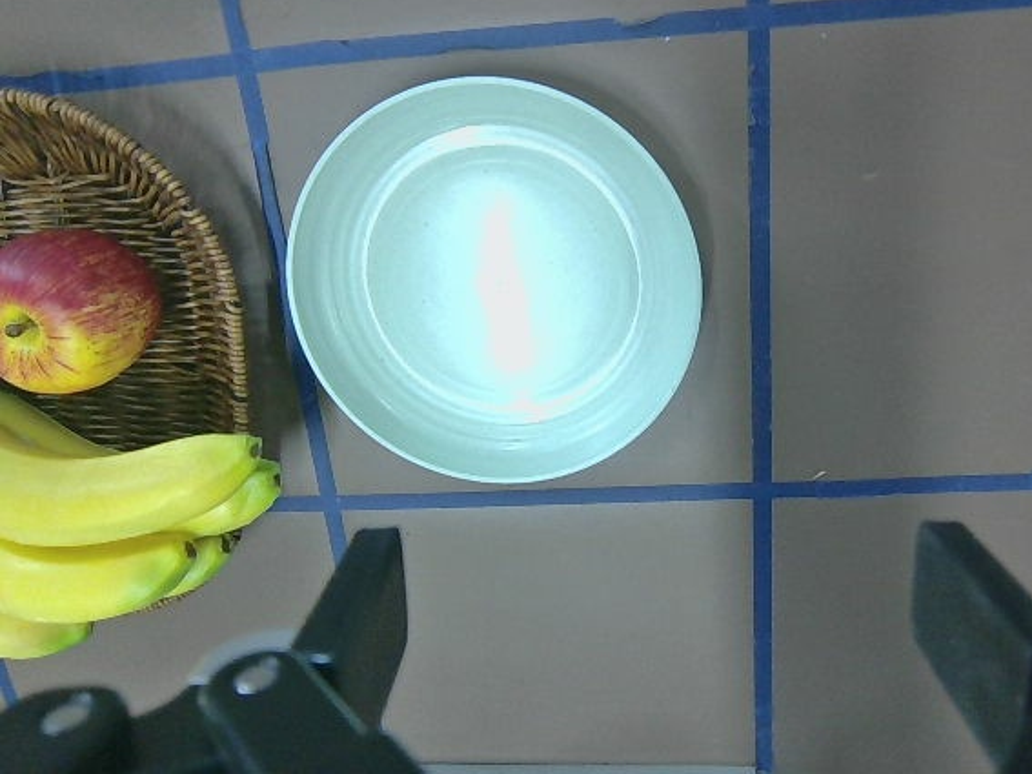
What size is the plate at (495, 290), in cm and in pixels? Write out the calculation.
Actual span ≈ 19.3 cm
Edge pixels: (288, 279), (699, 279)
Span in the image = 699 - 288 = 411 px
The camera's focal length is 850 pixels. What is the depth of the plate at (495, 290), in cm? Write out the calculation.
Depth = focal length * actual span / span in the image = 850 * 19.3 / 411 = 39.9 cm
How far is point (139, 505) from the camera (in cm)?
36.9
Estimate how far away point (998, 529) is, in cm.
44.9
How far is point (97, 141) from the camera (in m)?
0.382
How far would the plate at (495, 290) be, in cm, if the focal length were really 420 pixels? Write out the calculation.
Depth = focal length * actual span / span in the image = 420 * 19.3 / 411 = 19.7 cm
